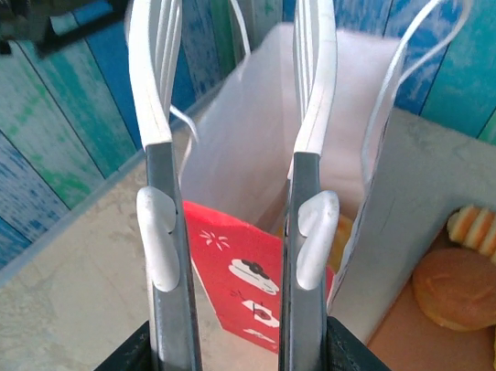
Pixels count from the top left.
Suppose a fan blew on the striped loaf from the side that faces the centre of the picture. Which way would it get pushed, left or right?
Right
Would a rule saying the gripper must be to the left of the round bun, in the camera's view, be satisfied?
Yes
